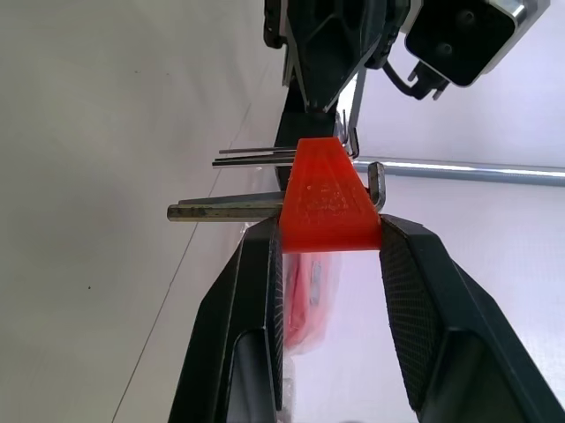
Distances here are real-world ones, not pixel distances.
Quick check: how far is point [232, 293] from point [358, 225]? Estimated: 4.2 cm.
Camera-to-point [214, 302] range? The camera is 6.6 cm from point [214, 302].
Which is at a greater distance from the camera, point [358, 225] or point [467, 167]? Looks like point [467, 167].
